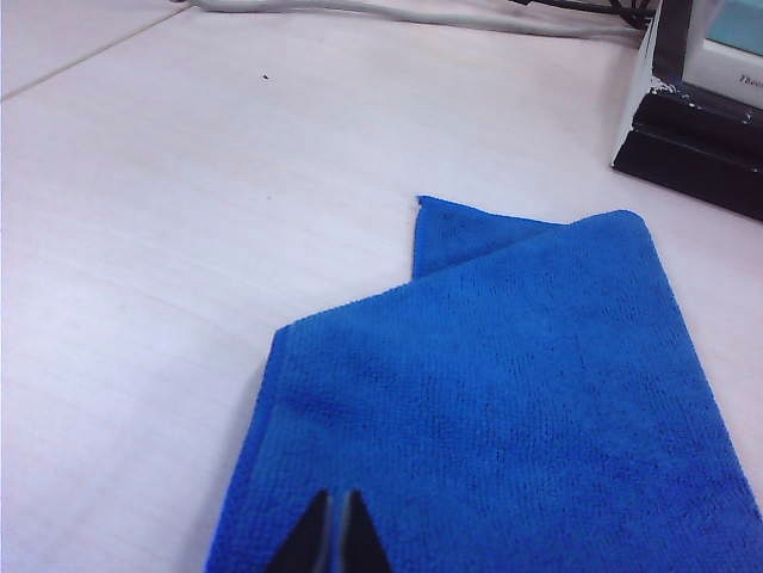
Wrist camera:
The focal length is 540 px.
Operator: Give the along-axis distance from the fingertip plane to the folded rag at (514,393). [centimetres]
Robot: 8.3 cm
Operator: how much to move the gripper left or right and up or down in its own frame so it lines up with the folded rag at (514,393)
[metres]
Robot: 0.052 m to the right; 0.052 m down
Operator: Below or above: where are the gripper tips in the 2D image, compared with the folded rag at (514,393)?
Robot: below
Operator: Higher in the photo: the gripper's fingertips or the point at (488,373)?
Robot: the point at (488,373)
